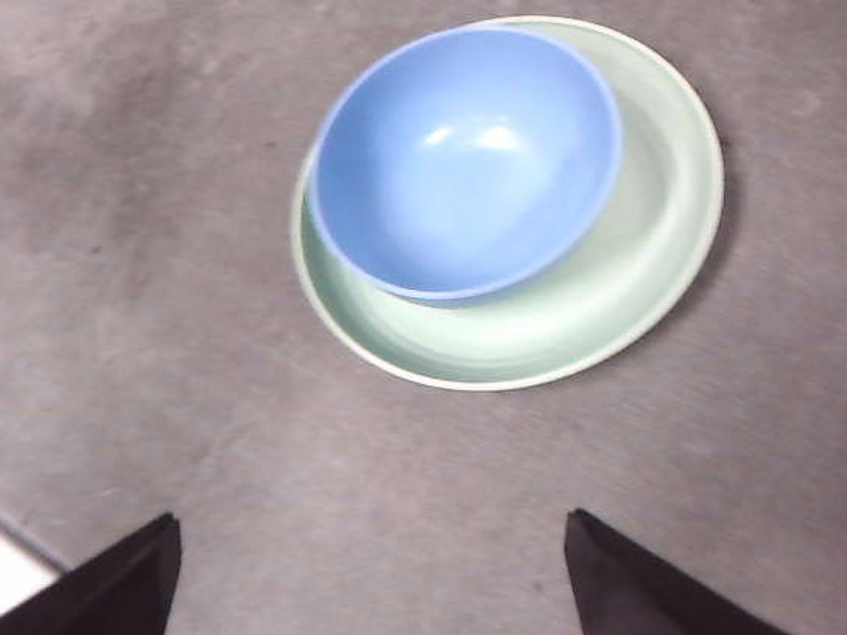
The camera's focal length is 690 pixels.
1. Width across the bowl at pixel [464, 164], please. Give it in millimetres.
137
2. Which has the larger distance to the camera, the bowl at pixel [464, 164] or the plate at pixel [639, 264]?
bowl
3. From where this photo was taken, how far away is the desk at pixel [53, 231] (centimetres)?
43
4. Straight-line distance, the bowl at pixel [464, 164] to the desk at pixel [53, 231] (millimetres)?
255
